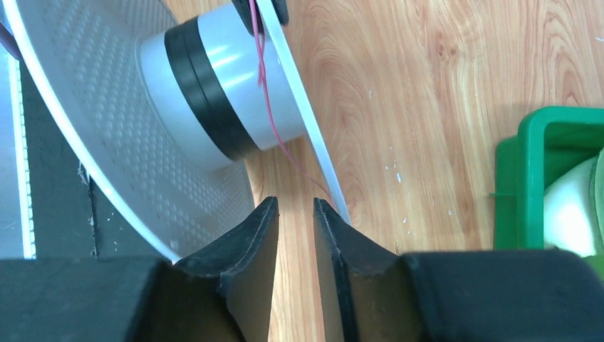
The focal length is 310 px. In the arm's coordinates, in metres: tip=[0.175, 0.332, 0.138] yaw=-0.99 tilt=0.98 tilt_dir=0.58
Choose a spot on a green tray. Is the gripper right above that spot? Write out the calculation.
Green tray: at (558, 139)
Going straight down, the gripper lands at: (294, 204)
Gap right in the image ≈ 0.216 m
Gap up in the image ≈ 0.051 m
Image right, in the arm's axes = (cos(yaw), sin(yaw)) = (cos(-0.99), sin(-0.99)) = (0.549, -0.836)
Image up, in the arm's axes = (-sin(yaw), cos(yaw)) = (0.836, 0.549)
Move = gap right × image right + gap up × image up = 0.216 × (0.549, -0.836) + 0.051 × (0.836, 0.549) = (0.161, -0.153) m
Goal = tip + move = (0.175, 0.332) + (0.161, -0.153) = (0.336, 0.179) m
Length of the move = √(0.161² + (-0.153)²) = 0.222 m
Lined up (within 0.02 m)? 0.222 ≥ 0.02, so no
